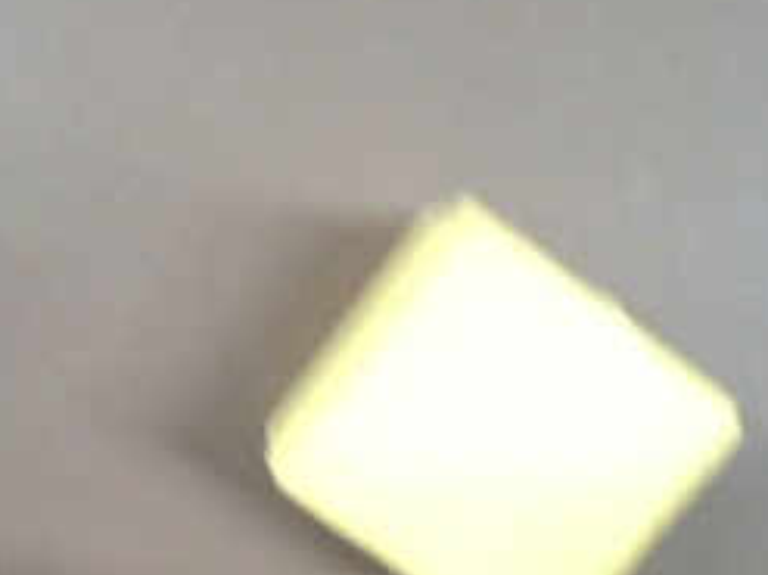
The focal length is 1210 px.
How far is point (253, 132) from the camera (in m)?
0.27
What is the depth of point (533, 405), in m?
0.21
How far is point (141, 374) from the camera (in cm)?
27.4
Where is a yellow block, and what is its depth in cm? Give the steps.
Position in the image: (489, 427)
Edge pixels: (401, 572), (603, 296)
Size in the image = sqrt((603 - 401)^2 + (572 - 296)^2) = 342 px
True size: about 6.1 cm
Distance = focal length * true size / size in the image = 1210 * 6.1 / 342 = 21.6 cm
